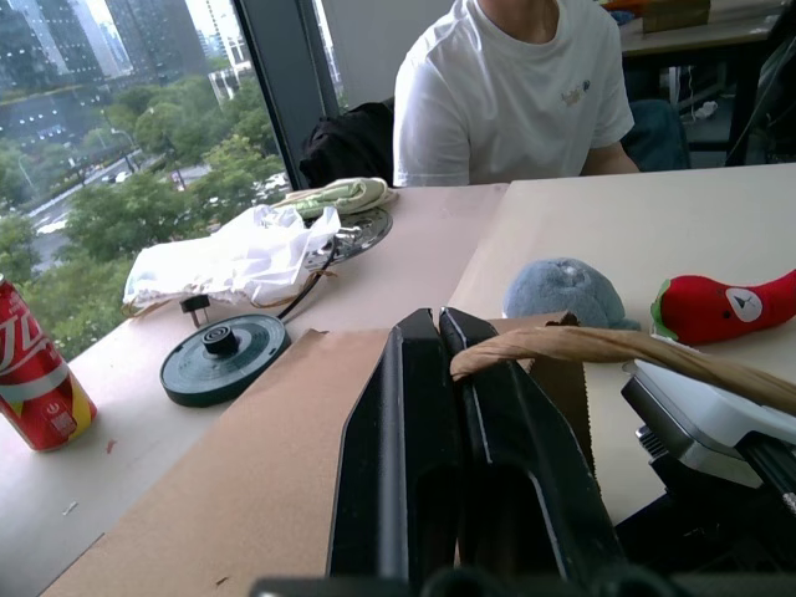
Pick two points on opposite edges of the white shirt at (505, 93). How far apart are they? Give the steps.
True size ≈ 40.1 cm
Edge pixels: (394, 93), (626, 93)
Size in pixels = 626 − 394 = 232 px
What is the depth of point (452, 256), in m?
0.540
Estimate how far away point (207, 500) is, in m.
0.155
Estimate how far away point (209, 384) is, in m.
0.403
